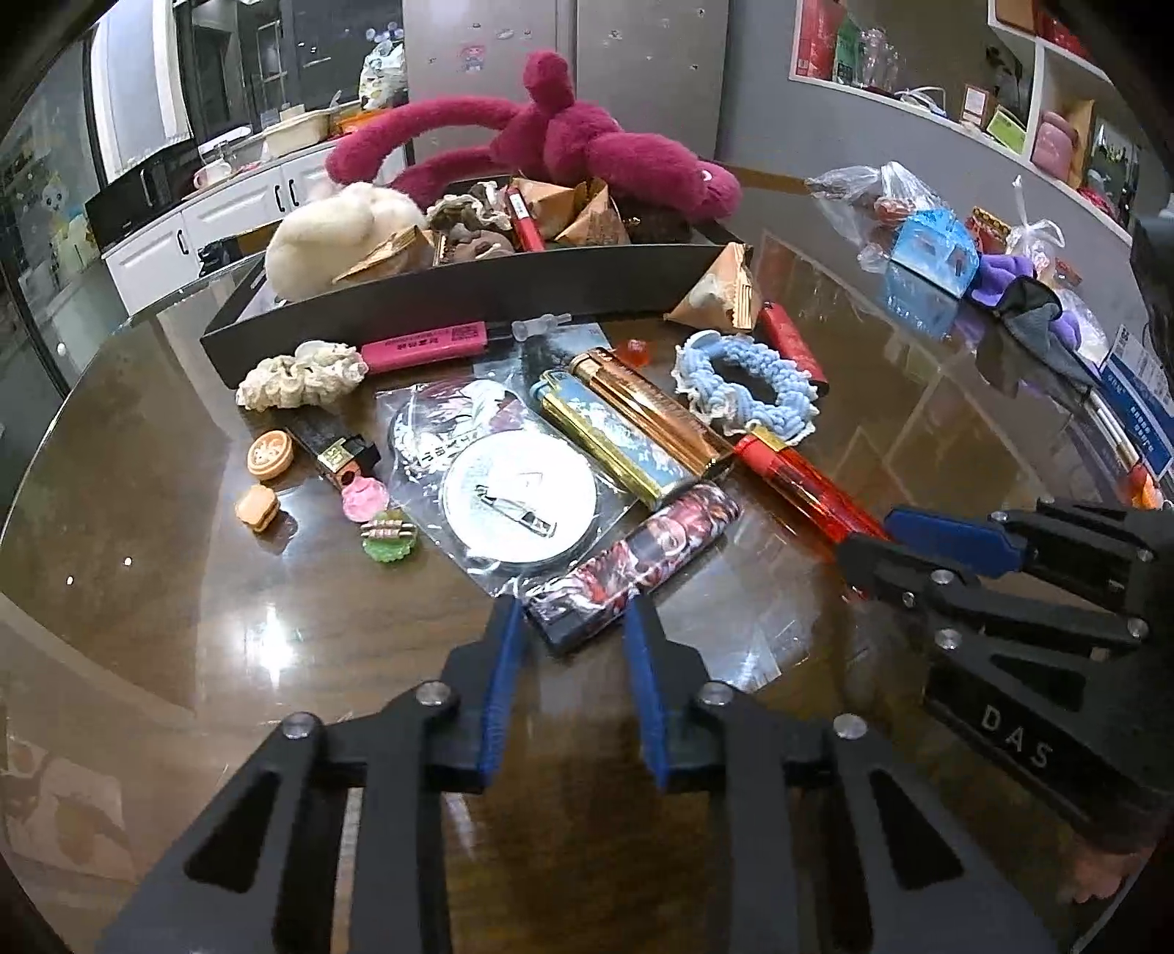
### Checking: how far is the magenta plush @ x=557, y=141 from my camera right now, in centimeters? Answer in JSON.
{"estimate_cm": 22.3}

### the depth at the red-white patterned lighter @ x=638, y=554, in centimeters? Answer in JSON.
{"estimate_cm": 13.5}

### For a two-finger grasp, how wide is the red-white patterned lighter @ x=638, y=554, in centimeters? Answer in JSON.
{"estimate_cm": 1.8}

